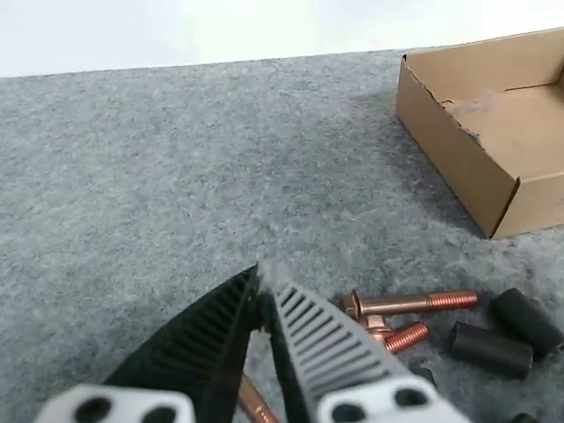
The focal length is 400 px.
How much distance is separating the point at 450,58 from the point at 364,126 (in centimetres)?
8.6

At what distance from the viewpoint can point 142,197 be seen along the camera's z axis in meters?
0.306

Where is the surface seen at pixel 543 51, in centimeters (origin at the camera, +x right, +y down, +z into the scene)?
(22.3, -13.7, 34.1)

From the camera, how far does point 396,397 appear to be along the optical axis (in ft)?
0.253

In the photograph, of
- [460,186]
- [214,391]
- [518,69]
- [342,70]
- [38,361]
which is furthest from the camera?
[342,70]

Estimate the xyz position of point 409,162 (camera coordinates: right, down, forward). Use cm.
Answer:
(9.9, -3.8, 31.2)

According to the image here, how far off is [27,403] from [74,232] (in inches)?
4.61

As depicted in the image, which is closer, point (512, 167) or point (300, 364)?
point (300, 364)

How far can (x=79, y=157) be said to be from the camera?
0.348 metres

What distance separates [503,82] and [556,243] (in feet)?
0.572

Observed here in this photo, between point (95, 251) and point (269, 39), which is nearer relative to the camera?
point (95, 251)

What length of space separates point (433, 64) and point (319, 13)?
0.155 meters

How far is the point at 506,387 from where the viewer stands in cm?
19.4

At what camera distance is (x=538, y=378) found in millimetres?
195

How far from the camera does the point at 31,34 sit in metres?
0.441

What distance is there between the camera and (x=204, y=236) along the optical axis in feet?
0.898

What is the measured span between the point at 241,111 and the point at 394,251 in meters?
0.207

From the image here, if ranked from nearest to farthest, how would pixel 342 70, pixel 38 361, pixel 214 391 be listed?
pixel 214 391 < pixel 38 361 < pixel 342 70

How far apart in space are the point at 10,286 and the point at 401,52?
1.383ft

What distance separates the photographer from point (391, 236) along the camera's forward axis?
0.261m

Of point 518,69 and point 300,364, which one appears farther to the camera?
point 518,69

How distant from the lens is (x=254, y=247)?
0.264 meters

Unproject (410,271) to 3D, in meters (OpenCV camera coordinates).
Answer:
(0.077, 0.036, 0.242)
